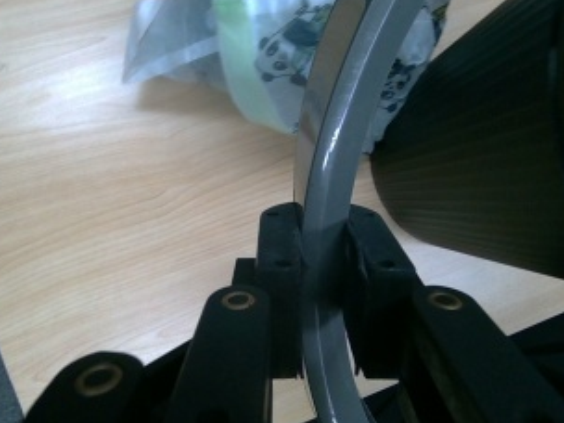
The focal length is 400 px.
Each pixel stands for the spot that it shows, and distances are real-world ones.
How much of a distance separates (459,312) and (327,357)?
36mm

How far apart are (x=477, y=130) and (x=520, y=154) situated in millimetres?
39

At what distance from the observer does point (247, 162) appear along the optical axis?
0.402 metres

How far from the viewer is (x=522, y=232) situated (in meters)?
0.239

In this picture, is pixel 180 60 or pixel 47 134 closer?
pixel 180 60

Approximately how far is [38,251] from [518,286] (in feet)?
1.665

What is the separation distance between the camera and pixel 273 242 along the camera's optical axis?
0.085 meters

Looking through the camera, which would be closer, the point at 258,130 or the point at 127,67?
the point at 127,67

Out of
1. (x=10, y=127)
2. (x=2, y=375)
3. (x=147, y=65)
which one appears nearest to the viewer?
(x=147, y=65)

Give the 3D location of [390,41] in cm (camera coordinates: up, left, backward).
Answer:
(3.4, -2.2, -8.2)

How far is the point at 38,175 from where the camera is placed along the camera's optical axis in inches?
14.43

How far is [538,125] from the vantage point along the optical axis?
199mm

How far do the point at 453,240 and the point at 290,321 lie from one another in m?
0.293

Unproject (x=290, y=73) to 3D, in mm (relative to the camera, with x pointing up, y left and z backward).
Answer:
(101, -6, -295)

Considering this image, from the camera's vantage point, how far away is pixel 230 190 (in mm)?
399

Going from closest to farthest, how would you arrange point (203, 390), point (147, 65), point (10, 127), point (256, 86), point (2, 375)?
point (203, 390) → point (256, 86) → point (147, 65) → point (10, 127) → point (2, 375)

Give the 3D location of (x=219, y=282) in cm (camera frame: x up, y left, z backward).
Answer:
(-7.1, 6.2, -39.8)

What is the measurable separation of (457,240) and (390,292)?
0.918 feet

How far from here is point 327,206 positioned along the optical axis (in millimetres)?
89

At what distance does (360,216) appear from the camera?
96 mm

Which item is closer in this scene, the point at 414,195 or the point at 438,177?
the point at 438,177

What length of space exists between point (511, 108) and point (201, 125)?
0.883 feet

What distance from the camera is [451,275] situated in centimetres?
44.4
